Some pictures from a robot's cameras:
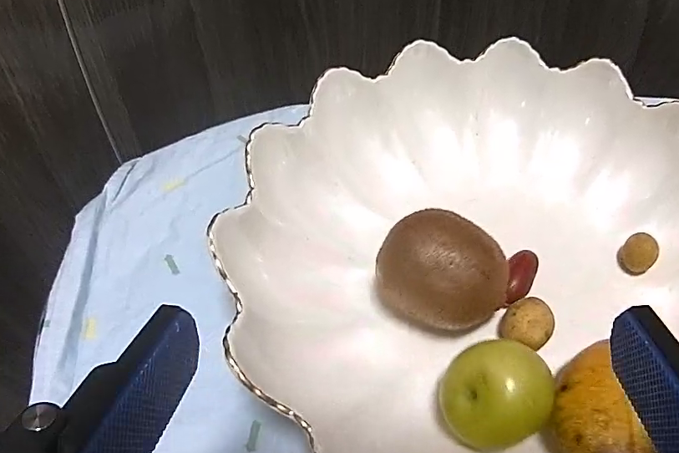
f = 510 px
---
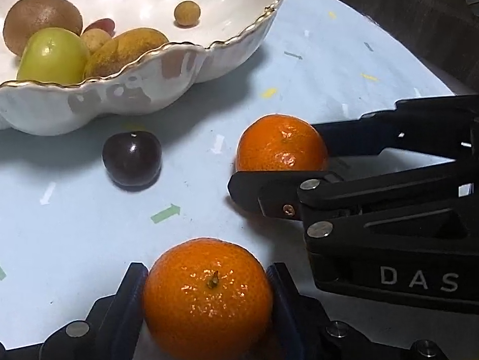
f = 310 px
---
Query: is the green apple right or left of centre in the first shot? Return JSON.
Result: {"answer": "right"}
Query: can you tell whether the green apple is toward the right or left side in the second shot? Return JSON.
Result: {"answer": "left"}
